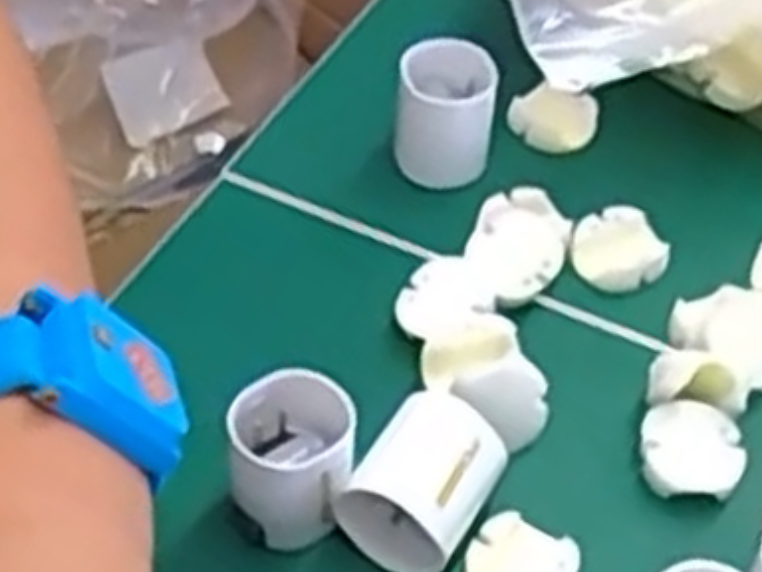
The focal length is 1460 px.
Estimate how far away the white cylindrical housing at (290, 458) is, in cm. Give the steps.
Edges: (290, 367), (290, 551)
Actual span: about 4.6 cm
Span in the image = 551 - 367 = 184 px
Depth = focal length * actual span / span in the image = 1460 * 4.6 / 184 = 36.5 cm
